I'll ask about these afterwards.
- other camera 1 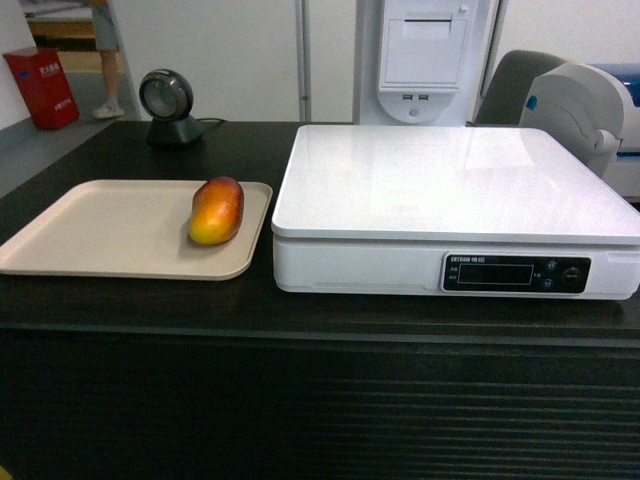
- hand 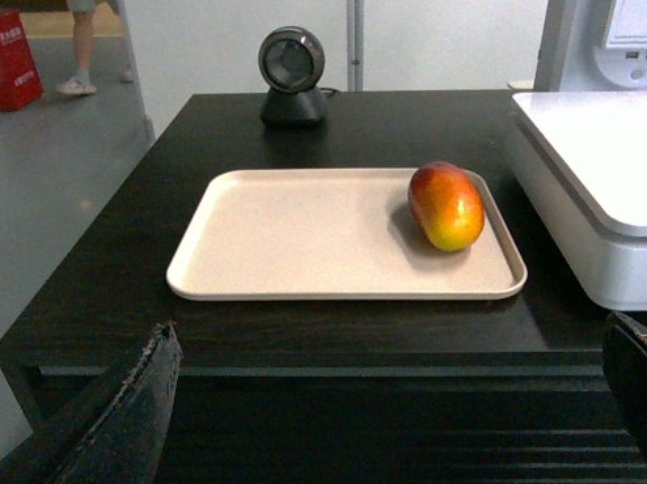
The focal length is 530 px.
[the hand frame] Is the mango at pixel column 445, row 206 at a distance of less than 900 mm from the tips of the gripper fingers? yes
